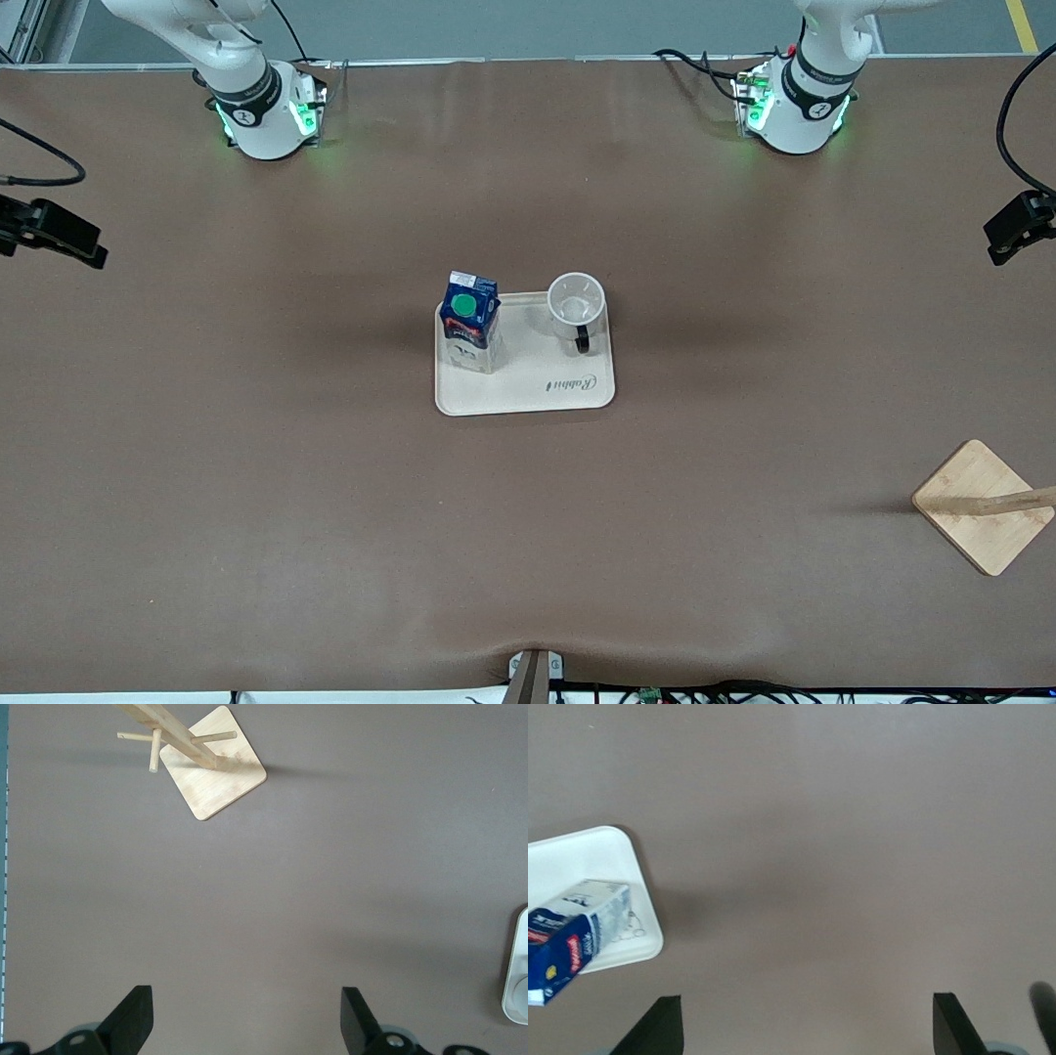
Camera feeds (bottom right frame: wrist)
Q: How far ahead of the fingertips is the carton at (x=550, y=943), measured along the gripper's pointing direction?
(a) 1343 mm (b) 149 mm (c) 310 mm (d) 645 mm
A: (c)
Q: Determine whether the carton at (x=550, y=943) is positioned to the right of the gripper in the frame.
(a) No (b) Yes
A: (a)
